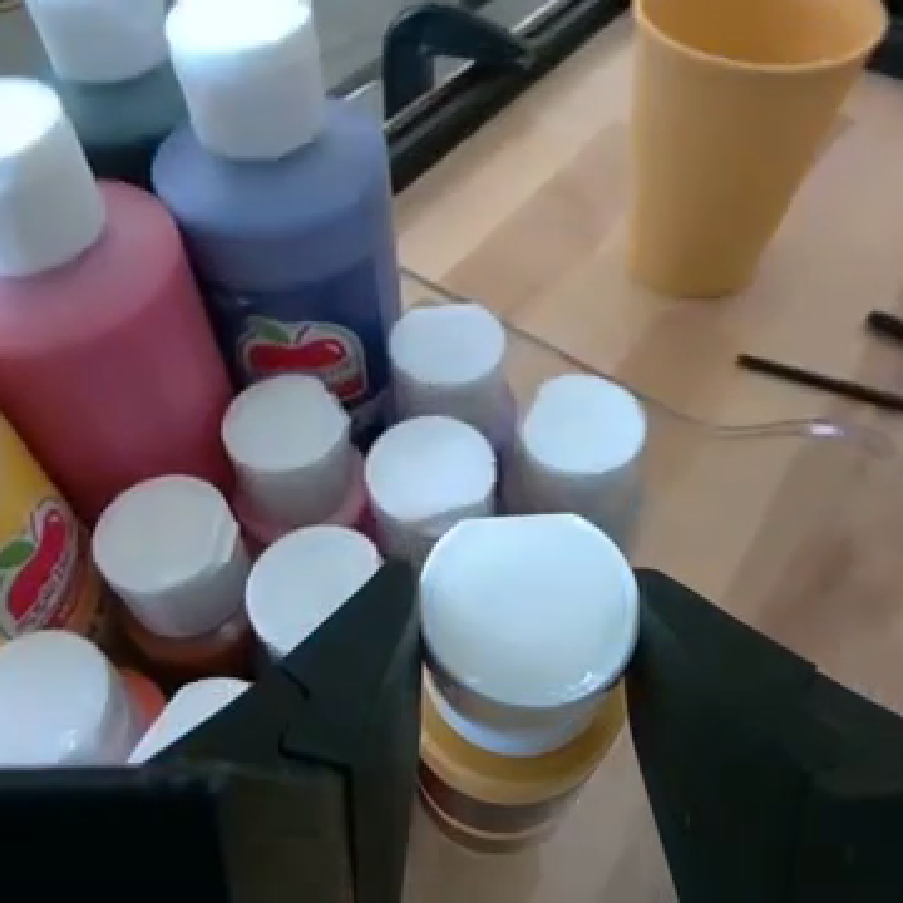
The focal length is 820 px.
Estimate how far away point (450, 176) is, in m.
0.391
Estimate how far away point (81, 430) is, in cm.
16.0
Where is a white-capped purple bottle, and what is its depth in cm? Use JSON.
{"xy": [274, 161], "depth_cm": 16.0}
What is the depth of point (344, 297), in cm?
17.9
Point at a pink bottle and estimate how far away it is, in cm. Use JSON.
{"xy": [56, 292], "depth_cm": 14.6}
